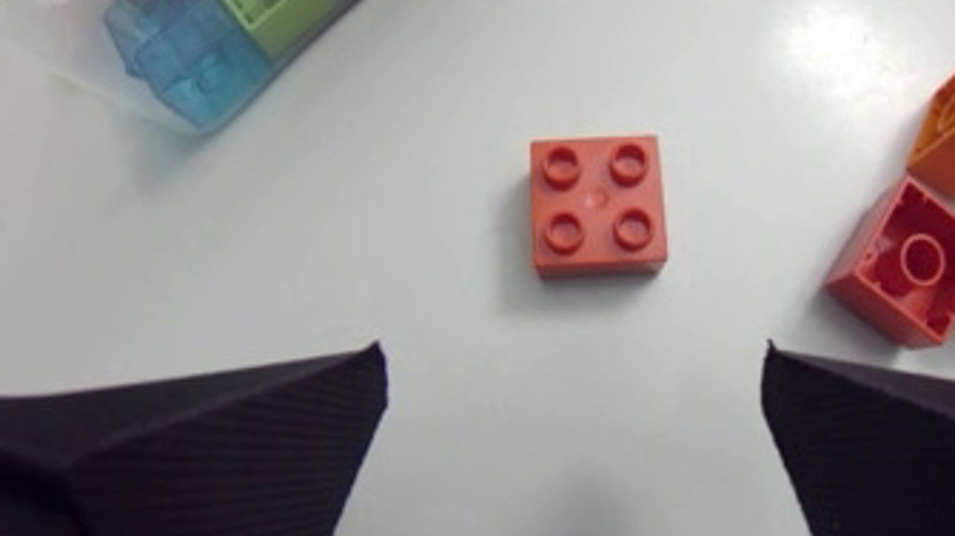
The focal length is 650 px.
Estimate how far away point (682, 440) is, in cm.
15.4
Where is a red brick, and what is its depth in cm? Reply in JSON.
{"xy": [600, 201], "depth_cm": 15.4}
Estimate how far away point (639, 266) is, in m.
0.157
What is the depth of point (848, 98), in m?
0.179
